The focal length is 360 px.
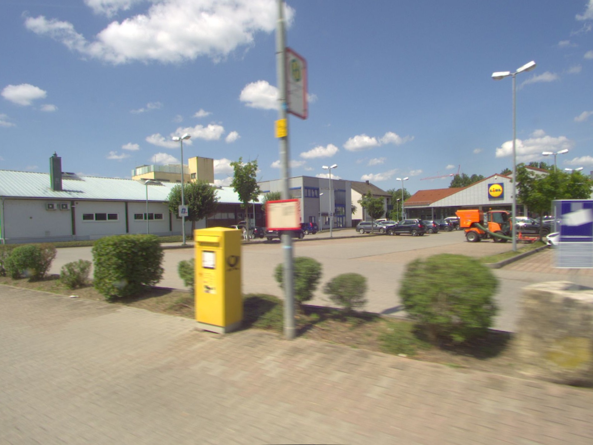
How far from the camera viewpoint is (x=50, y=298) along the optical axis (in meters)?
7.81

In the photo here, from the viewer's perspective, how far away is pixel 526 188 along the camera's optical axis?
64.6 feet

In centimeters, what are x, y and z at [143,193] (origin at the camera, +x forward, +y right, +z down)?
(4308, -1790, -330)

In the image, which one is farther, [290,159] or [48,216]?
[48,216]

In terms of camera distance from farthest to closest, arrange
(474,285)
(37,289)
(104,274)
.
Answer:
(37,289), (104,274), (474,285)

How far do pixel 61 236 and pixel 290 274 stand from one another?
120ft

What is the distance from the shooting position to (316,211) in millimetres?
64610

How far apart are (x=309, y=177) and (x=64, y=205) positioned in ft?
125

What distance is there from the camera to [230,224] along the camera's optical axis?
49.3 m

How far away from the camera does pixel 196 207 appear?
130 ft

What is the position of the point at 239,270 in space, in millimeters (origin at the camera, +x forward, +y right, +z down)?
(4873, -754, 618)

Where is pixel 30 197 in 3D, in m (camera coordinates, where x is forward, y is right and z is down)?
(31.87, -22.86, -2.04)

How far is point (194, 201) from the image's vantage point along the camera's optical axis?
39486 millimetres

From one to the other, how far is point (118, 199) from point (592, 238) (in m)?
40.1

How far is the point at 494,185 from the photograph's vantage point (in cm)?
5052

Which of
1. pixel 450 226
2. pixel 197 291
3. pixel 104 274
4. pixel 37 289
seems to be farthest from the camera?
pixel 450 226

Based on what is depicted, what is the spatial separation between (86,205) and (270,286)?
110ft

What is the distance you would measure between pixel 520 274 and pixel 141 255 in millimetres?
9749

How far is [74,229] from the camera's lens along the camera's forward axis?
34736mm

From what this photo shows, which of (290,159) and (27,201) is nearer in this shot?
(290,159)

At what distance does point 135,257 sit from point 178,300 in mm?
1117

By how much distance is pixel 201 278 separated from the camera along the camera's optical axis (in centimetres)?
481

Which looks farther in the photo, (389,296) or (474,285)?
(389,296)
